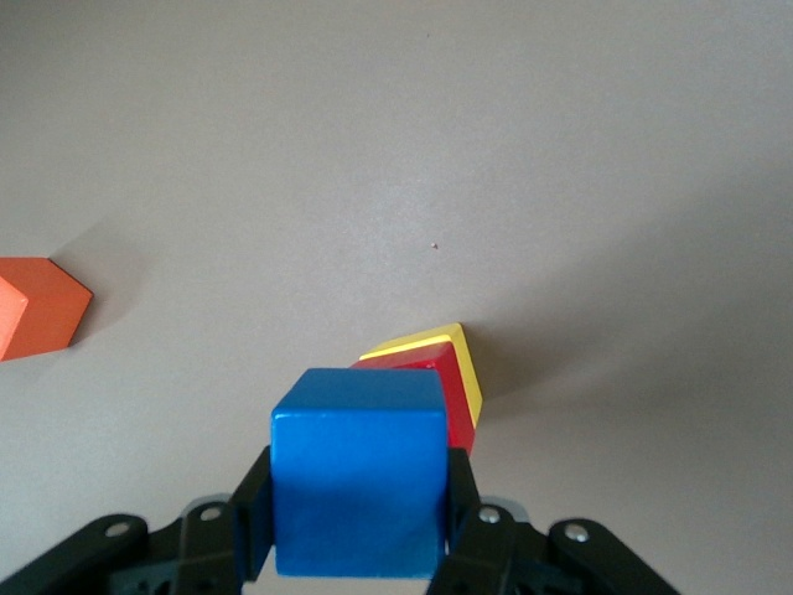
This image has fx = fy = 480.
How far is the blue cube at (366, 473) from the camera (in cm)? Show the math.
Physical size: about 4.8 cm
Opposite edges: (271, 473), (446, 473)
Size in the image = 446 - 271 = 175 px
Depth = focal length * physical size / size in the image = 480 * 4.8 / 175 = 13.2 cm
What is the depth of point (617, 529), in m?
0.27
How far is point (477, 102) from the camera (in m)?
0.27
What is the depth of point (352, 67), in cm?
28.1
